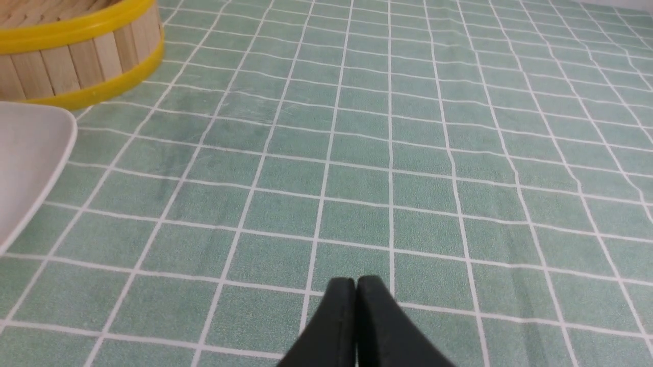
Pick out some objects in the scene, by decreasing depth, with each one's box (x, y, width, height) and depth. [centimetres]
1. yellow wooden basket: [0, 0, 164, 110]; 34.6 cm
2. white plate: [0, 102, 77, 152]; 31.7 cm

